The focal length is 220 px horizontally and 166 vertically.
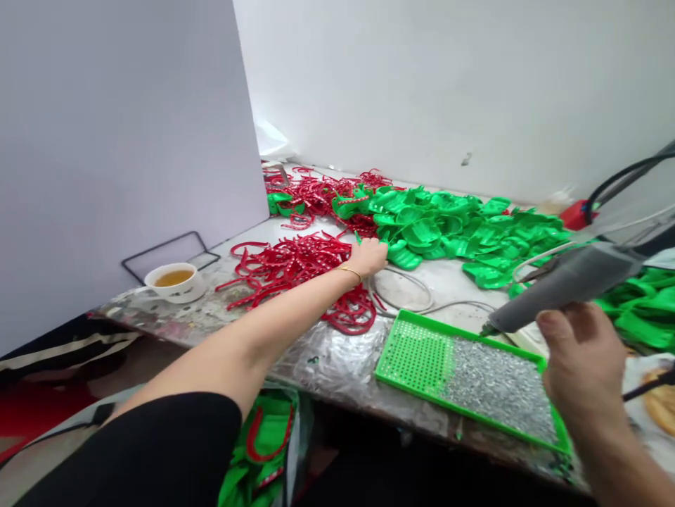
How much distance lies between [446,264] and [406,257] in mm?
133

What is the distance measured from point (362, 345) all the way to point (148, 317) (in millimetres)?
388

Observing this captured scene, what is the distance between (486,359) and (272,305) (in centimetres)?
37.1

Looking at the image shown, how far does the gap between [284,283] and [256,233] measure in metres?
0.284

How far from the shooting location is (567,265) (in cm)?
18.9

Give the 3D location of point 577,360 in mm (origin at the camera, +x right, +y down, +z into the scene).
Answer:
(195, 116, 171)

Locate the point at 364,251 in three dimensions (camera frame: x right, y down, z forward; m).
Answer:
(0.054, -0.006, 0.446)

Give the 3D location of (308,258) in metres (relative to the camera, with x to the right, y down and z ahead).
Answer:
(-0.065, 0.015, 0.498)

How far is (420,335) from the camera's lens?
398 mm

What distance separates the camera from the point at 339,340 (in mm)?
390

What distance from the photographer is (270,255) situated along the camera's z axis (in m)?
0.536

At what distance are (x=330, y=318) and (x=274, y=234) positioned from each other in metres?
0.371

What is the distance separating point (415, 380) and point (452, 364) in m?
0.074

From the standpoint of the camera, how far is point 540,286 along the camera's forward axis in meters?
0.213

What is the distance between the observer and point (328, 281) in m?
0.333

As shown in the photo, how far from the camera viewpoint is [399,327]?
1.339 feet

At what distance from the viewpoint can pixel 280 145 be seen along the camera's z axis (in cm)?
112.4

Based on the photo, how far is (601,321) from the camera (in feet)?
0.632
